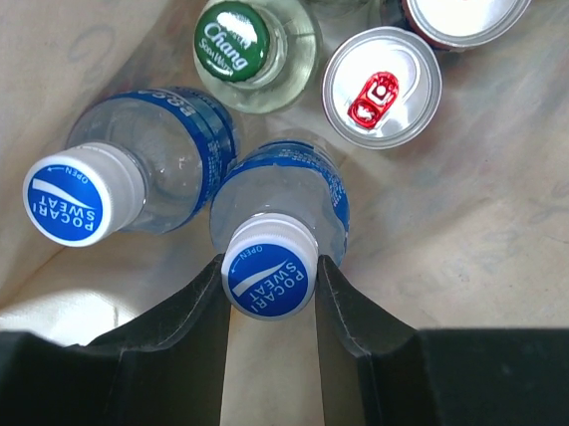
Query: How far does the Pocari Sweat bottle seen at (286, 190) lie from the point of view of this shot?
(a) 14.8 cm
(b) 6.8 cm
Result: (a) 14.8 cm
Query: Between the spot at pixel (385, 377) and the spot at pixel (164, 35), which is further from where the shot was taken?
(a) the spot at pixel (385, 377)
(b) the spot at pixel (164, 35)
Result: (b) the spot at pixel (164, 35)
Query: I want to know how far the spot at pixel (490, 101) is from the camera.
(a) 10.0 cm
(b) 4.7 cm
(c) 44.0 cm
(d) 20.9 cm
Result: (d) 20.9 cm
